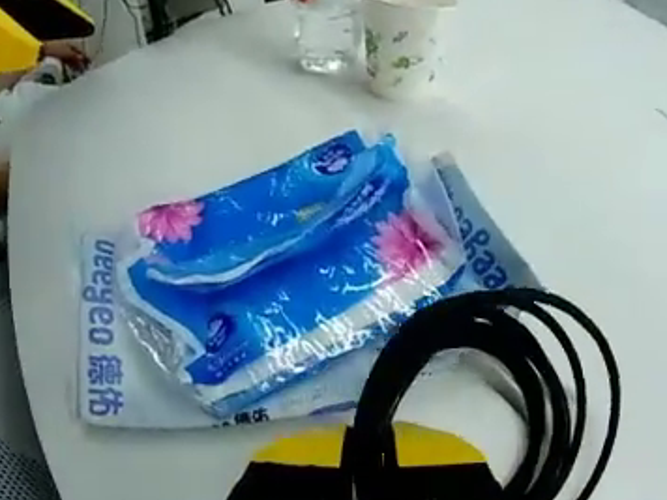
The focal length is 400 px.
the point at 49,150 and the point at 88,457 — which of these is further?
the point at 49,150

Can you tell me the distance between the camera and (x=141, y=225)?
0.18m

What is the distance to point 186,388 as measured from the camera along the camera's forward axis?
135mm

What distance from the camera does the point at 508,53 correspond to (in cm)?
34.9

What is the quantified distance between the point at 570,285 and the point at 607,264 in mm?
35

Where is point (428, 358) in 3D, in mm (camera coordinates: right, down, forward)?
(37, 43, 149)

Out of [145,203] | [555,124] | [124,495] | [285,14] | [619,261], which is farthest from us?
[285,14]

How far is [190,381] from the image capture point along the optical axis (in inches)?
5.31

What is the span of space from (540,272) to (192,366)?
0.561 ft

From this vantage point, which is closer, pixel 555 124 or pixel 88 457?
pixel 88 457

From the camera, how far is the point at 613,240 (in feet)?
0.64

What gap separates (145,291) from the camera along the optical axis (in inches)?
5.52

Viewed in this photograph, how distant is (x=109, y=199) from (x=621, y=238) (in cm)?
32.8

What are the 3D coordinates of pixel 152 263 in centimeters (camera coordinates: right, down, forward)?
(-7.2, 0.5, 14.6)

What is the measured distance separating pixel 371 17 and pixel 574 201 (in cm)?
18.3

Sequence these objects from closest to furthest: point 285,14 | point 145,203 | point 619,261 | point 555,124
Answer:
1. point 619,261
2. point 145,203
3. point 555,124
4. point 285,14

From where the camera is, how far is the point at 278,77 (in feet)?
1.03

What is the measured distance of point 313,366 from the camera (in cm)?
15.0

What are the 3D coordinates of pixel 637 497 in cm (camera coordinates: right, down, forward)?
(13.2, 11.1, 10.9)

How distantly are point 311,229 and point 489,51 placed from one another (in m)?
0.32

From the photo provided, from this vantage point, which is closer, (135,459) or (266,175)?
(135,459)

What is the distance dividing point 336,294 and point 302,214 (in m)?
0.04

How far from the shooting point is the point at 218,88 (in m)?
0.31
